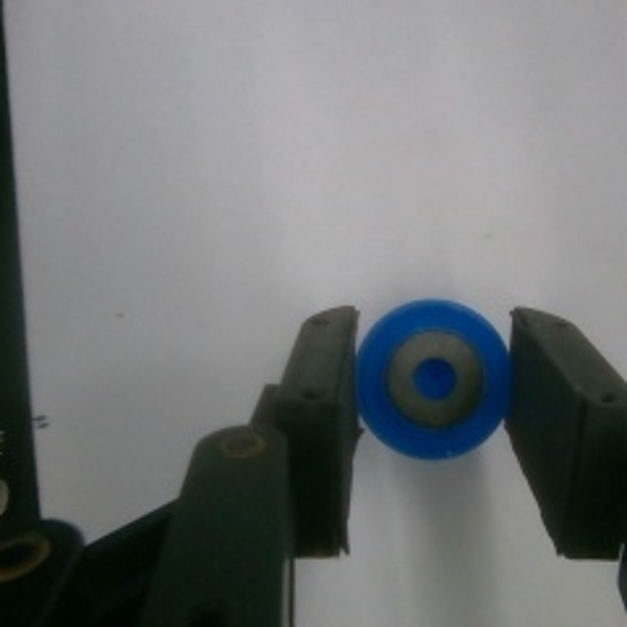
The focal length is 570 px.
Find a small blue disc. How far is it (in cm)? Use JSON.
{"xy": [424, 320], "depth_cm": 8.8}
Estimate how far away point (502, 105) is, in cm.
13.9
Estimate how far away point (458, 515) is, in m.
0.128
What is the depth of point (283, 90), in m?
0.138
